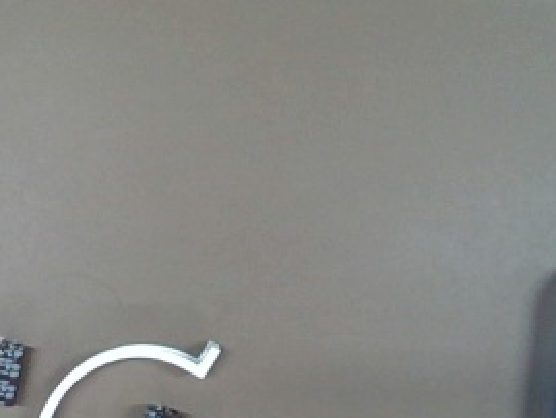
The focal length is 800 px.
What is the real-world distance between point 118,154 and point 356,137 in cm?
18.5

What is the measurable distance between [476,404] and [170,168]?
303mm

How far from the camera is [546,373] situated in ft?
2.178

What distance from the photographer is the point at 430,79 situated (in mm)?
670

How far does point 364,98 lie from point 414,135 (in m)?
0.048

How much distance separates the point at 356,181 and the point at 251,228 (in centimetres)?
9.0

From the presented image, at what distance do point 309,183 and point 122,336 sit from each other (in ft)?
0.612

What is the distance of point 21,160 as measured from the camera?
1.980 feet

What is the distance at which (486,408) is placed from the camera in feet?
2.138

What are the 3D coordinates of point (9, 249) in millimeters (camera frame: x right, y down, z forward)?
(-205, 29, 595)

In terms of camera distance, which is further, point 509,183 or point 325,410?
point 509,183

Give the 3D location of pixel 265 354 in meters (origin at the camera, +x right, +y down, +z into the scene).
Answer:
(-0.010, 0.113, 0.623)

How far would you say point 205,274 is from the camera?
0.621 meters

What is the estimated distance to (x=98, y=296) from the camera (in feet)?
1.980

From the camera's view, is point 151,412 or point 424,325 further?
point 424,325

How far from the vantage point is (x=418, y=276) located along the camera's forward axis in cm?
65.2

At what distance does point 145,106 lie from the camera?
0.626 meters

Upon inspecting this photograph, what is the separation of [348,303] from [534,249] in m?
0.153

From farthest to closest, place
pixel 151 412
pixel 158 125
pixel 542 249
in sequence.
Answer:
pixel 542 249
pixel 158 125
pixel 151 412

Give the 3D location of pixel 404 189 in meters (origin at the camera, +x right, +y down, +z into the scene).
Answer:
(0.095, -0.013, 0.657)

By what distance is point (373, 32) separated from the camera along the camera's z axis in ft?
2.183

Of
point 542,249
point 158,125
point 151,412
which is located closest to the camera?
point 151,412
